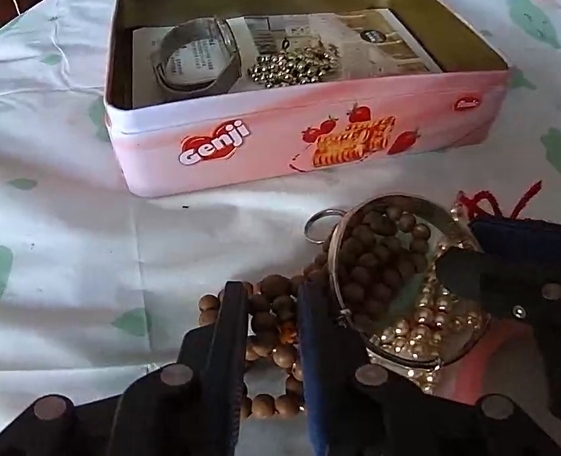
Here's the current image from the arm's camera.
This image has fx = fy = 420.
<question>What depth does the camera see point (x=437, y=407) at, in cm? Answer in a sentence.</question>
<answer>In camera coordinates, point (x=437, y=407) has a depth of 7.4 cm.</answer>
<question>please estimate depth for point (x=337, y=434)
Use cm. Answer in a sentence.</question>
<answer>Seen from the camera, point (x=337, y=434) lies at a depth of 6.9 cm.</answer>
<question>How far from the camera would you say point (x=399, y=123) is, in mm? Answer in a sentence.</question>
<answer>In camera coordinates, point (x=399, y=123) has a depth of 179 mm.</answer>
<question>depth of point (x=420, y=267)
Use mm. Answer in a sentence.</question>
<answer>Measured from the camera, point (x=420, y=267) is 147 mm away.</answer>
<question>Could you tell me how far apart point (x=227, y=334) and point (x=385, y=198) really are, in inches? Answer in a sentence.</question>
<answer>The straight-line distance between point (x=227, y=334) and point (x=385, y=198) is 3.2 in.</answer>
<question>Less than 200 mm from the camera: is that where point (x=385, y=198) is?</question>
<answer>Yes</answer>
